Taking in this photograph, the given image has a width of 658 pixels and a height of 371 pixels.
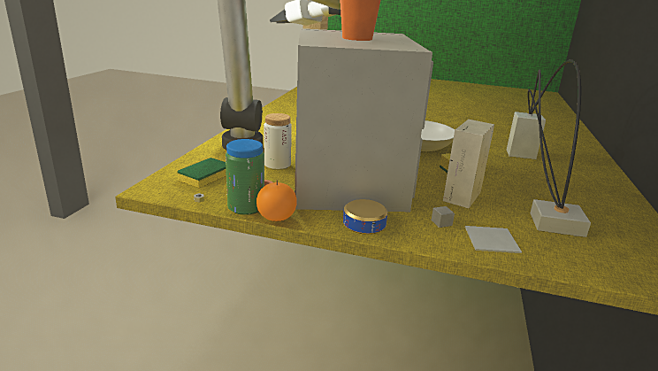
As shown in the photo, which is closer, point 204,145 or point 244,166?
point 244,166

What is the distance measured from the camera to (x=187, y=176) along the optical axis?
1010mm

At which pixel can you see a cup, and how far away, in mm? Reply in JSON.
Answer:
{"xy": [359, 11], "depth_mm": 884}

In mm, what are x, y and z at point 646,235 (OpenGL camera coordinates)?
(639, -101, -914)

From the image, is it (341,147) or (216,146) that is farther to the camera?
(216,146)

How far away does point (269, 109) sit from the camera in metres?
1.601

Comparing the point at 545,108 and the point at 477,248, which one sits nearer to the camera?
the point at 477,248

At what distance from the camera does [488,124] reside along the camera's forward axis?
98.7 centimetres

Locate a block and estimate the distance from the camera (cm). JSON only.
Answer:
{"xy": [442, 216], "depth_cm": 89.0}

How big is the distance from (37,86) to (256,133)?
1723 mm

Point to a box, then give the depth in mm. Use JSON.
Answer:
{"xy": [468, 162], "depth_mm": 948}

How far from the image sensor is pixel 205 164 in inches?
41.96

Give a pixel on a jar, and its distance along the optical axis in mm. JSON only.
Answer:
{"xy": [278, 141], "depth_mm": 1080}

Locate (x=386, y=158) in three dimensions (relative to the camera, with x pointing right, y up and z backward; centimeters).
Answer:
(11.3, 5.3, -90.2)

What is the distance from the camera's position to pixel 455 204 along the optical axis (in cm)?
99.6

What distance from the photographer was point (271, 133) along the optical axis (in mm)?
1074

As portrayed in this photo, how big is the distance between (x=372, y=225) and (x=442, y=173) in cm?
38.1

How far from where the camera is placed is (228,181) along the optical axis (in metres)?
0.886

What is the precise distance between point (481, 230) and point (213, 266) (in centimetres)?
170.4

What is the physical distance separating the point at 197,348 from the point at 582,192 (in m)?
1.483

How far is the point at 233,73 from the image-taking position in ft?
3.650
